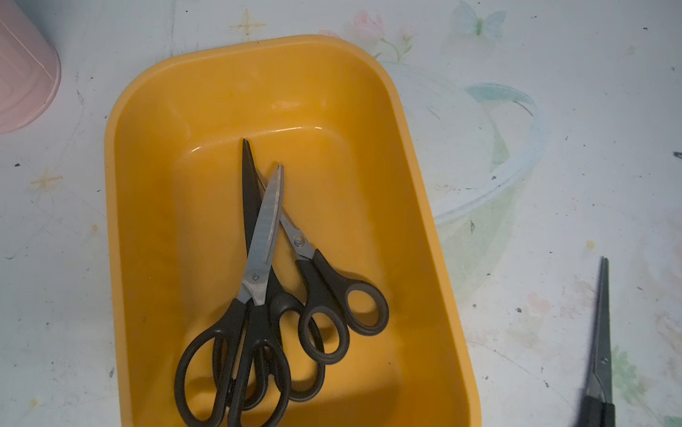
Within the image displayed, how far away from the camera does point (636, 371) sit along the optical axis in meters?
0.23

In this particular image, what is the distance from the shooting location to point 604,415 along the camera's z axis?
0.715 feet

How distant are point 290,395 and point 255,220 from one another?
10.9 centimetres

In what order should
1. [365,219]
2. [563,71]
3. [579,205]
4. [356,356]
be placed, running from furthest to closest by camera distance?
[563,71]
[579,205]
[365,219]
[356,356]

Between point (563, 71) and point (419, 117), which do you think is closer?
point (419, 117)

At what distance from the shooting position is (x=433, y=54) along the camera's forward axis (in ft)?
0.96

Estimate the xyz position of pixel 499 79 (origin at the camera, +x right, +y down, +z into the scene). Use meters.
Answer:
(0.125, -0.098, 0.292)

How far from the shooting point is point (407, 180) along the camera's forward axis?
0.588 feet

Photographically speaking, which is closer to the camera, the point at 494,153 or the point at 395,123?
the point at 395,123

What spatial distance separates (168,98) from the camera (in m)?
0.19

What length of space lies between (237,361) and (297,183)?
0.12 metres

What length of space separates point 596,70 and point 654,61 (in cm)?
5.0

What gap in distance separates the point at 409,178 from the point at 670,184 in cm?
23.7

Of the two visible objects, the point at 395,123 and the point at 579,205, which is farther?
the point at 579,205

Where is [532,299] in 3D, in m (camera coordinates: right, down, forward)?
(0.132, 0.058, 0.238)

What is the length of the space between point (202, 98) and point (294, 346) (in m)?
0.16

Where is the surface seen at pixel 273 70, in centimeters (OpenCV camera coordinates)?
(-4.3, -8.1, 20.3)

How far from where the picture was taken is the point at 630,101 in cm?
30.3

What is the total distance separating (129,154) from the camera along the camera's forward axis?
0.556 feet

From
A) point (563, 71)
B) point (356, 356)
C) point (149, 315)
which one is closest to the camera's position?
point (149, 315)

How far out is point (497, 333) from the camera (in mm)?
226

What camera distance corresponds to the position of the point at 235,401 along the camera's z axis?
0.529 ft

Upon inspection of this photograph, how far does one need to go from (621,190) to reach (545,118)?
0.244 feet
